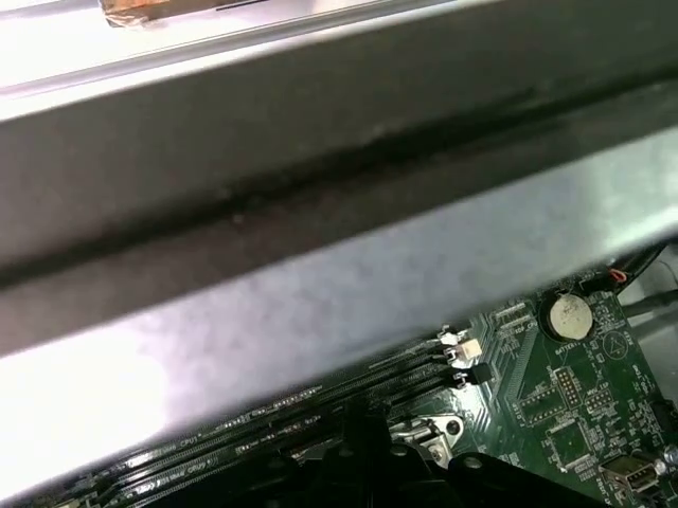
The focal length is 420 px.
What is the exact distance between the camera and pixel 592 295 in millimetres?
192

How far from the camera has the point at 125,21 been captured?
204 millimetres

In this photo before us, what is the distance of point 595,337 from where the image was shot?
0.188 meters

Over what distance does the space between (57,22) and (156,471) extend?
0.698 ft

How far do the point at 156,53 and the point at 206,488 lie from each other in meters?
0.204

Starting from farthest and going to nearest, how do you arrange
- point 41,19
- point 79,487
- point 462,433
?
point 41,19, point 462,433, point 79,487

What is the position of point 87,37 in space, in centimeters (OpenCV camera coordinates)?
(-12.3, -10.9, 20.4)

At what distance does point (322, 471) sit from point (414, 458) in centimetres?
2.2

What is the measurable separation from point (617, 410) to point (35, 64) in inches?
12.29

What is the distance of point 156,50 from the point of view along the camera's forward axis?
0.208 metres

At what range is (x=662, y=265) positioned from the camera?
0.218 m

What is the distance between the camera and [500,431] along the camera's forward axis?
0.571 ft

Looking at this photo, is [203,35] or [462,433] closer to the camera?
[462,433]

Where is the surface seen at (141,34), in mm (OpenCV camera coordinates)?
(-98, -113, 208)

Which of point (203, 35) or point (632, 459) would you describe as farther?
point (203, 35)

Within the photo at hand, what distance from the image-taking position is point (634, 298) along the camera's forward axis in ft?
0.693

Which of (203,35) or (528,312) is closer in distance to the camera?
(528,312)

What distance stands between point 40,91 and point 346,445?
0.212 meters

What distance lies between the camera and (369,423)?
0.116 m

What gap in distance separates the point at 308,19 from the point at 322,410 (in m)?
0.197

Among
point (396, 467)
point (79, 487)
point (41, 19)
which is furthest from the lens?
point (41, 19)

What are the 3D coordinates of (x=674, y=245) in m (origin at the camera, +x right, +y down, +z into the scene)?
(0.180, -0.008, 0.222)

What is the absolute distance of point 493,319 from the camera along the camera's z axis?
0.183m
